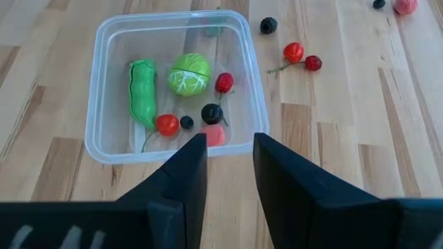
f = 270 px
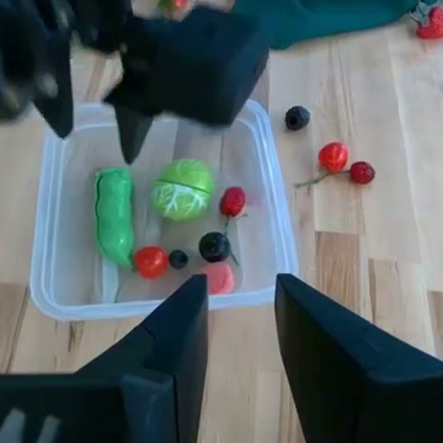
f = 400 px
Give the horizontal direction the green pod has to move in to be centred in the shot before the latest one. Right.
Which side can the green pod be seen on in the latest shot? Left.
